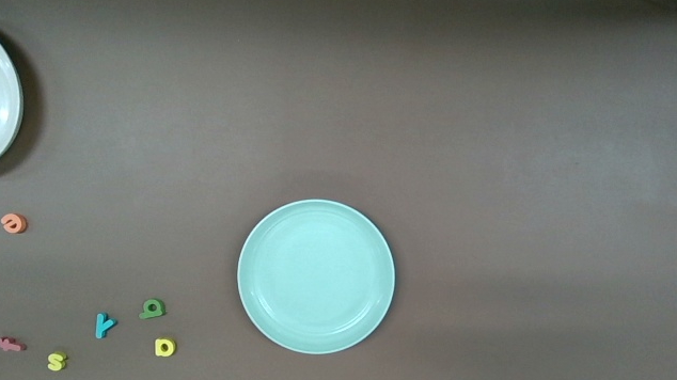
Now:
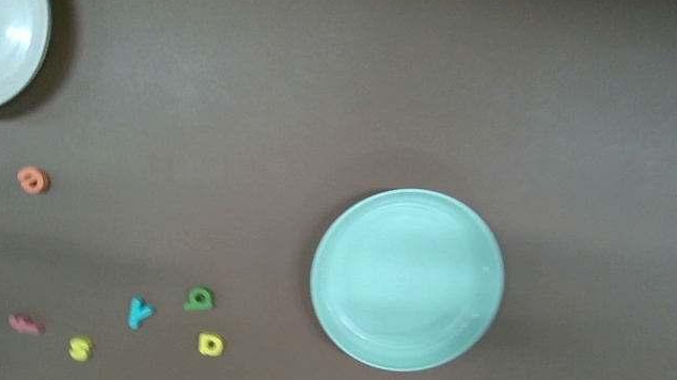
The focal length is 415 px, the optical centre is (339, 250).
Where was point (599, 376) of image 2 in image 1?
[497, 346]
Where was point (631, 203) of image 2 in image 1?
[494, 195]
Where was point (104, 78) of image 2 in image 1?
[65, 138]
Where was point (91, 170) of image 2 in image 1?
[59, 210]
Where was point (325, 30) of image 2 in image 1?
[231, 86]
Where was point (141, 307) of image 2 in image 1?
[105, 320]
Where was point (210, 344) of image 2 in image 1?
[164, 346]
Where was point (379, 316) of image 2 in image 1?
[300, 309]
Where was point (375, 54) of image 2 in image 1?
[271, 100]
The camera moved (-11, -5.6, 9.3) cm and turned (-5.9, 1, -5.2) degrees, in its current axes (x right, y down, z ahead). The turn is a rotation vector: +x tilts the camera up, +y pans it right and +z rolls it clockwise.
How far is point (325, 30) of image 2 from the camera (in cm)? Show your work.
Match in image 1: (231, 86)
Lens distortion: small
With the camera's turn undone = (231, 86) rotated by (5.9, -1, 5.2) degrees = (236, 23)
Parallax in x = 236 − 325 = -89 px
Pixels from centre = 236 − 339 = -103 px
Depth = (focal length × move right − pixels from centre × move ahead) / parallax = (415 × (-11) − (-103) × 9.3) / (-89) = (-4565 − (-957.9)) / (-89) = -3607.1 / (-89) = 40.5 cm
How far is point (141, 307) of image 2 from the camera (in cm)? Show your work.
Match in image 1: (105, 320)
Lens distortion: small
With the camera's turn undone = (105, 320) rotated by (5.9, -1, 5.2) degrees = (94, 255)
Parallax in y = 255 − 307 = -52 px
Pixels from centre = 255 − 250 = 5 px
Depth = (focal length × move down − pixels from centre × move ahead) / parallax = (415 × (-5.6) − 5 × 9.3) / (-52) = (-2324 − 46.5) / (-52) = -2370.5 / (-52) = 45.6 cm
